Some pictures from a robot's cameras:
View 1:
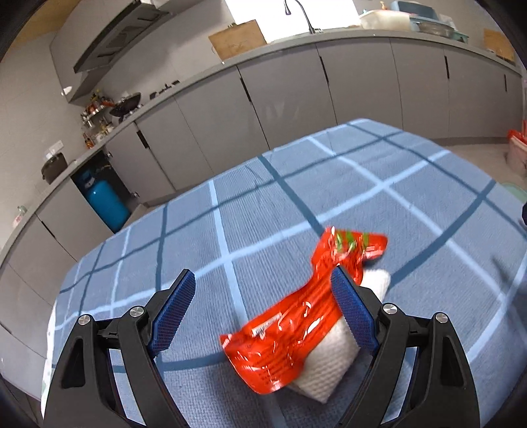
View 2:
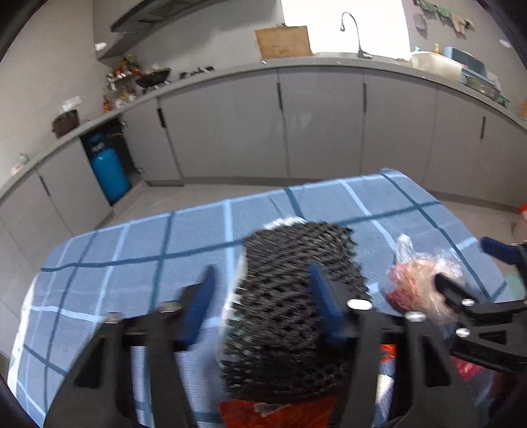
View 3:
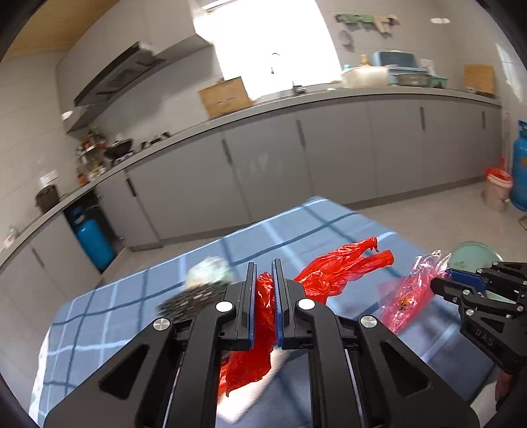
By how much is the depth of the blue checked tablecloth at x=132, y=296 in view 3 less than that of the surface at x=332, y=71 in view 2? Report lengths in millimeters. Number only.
386
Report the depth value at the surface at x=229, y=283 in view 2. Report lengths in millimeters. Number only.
221
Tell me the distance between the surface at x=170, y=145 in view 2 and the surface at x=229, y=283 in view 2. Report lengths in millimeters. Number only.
1358
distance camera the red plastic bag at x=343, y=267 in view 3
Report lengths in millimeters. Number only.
134
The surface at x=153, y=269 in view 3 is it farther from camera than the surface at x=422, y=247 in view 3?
no
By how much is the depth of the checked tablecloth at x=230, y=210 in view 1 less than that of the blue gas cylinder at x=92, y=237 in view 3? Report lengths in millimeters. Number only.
1017
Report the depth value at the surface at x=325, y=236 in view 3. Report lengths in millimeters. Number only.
378
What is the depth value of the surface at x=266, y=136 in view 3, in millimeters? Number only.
1070
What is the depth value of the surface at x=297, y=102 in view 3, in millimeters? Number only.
951
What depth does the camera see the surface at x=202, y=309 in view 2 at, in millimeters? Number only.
79
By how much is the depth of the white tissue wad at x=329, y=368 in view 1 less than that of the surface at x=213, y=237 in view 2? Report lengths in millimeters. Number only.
184
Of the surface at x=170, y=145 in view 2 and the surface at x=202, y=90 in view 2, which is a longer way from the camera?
surface at x=170, y=145 in view 2
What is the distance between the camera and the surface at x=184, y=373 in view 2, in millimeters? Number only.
144
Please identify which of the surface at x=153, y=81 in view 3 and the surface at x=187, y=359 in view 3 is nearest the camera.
surface at x=187, y=359 in view 3
